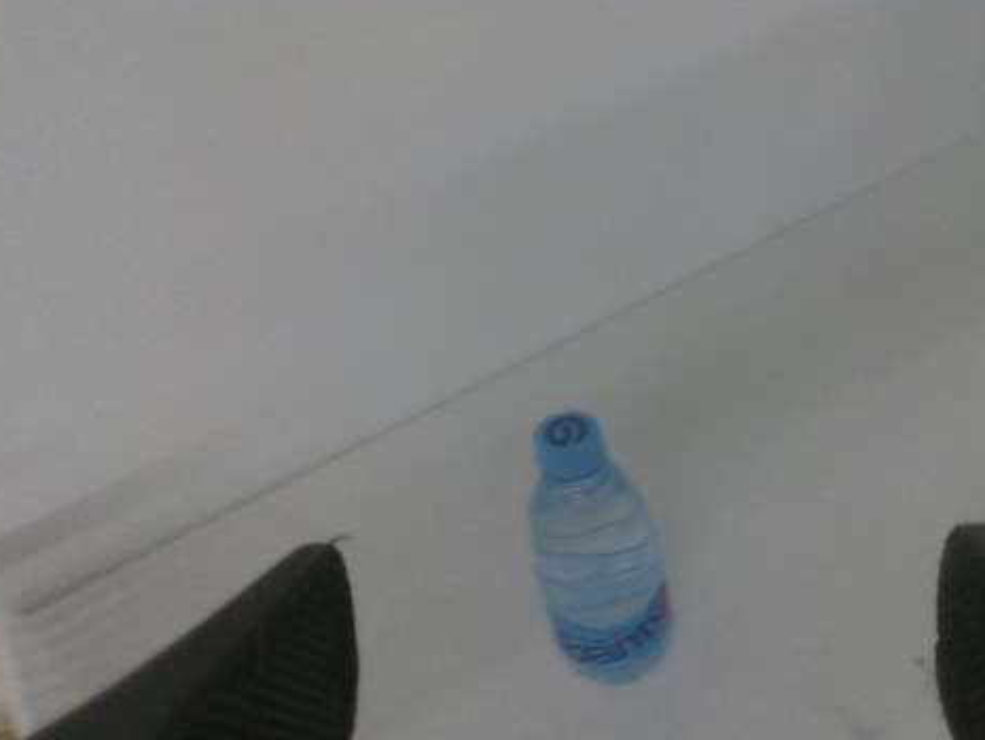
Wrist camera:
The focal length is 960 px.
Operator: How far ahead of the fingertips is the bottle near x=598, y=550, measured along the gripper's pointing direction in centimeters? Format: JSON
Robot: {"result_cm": 27.0}
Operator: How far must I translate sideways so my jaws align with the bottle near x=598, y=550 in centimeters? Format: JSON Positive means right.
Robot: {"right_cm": -1.1}
